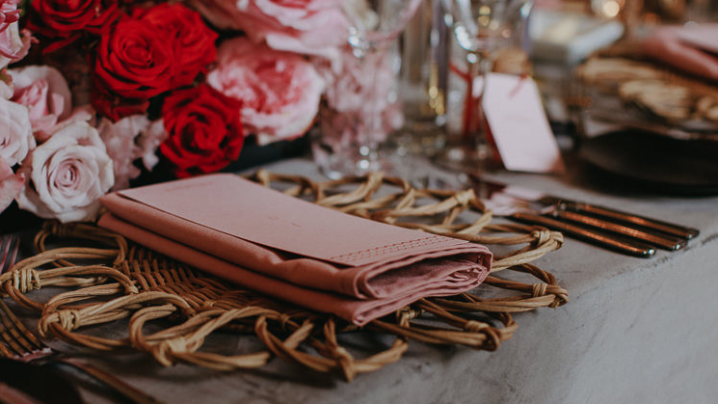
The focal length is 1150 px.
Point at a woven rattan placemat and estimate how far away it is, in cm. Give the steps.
Position in the image: (206, 305)
Edges: (5, 293), (550, 274)
Apparent span = √((550 − 5)² + (293 − 274)²) = 545 px
Real span ≈ 33.8 cm
Distance from the camera = focal length × real span ÷ apparent span = 1150 × 33.8 ÷ 545 = 71.3 cm
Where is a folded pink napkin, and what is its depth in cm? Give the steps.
Position in the image: (293, 245)
Edges: (101, 201), (477, 283)
Apparent span = √((477 − 101)² + (283 − 201)²) = 385 px
Real span ≈ 24.0 cm
Distance from the camera = focal length × real span ÷ apparent span = 1150 × 24.0 ÷ 385 = 71.7 cm
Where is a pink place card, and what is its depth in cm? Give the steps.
Position in the image: (283, 221)
Edges: (120, 192), (455, 242)
Apparent span = √((455 − 120)² + (242 − 192)²) = 339 px
Real span ≈ 22.4 cm
Distance from the camera = focal length × real span ÷ apparent span = 1150 × 22.4 ÷ 339 = 76.0 cm
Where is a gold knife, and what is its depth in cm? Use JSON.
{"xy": [2, 394], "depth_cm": 57.5}
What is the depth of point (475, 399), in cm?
68.4
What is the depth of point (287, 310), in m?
0.692
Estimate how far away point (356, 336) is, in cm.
68.5
